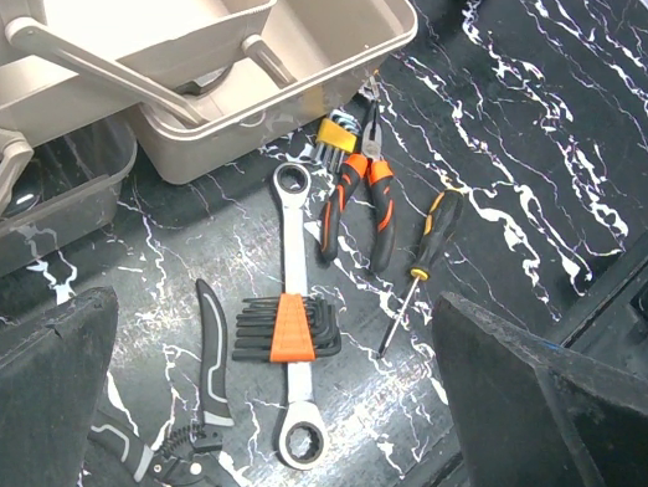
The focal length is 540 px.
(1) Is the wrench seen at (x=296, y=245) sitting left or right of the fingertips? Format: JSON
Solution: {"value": "right"}
